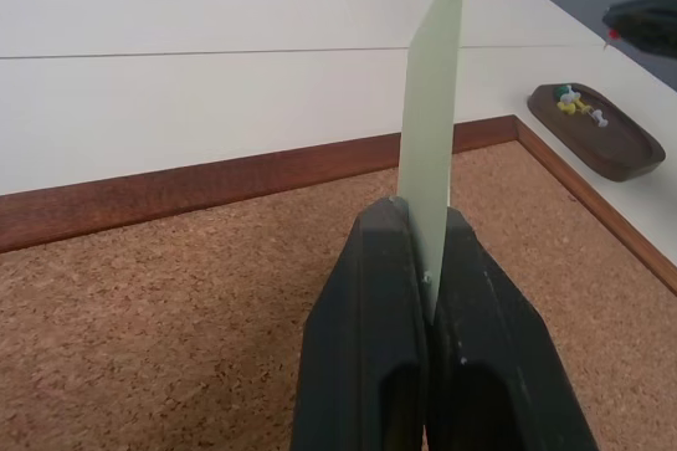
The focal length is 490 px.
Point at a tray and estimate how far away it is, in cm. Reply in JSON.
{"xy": [611, 145], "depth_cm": 33.2}
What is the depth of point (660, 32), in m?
0.274
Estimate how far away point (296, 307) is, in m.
0.143
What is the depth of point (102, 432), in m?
0.103
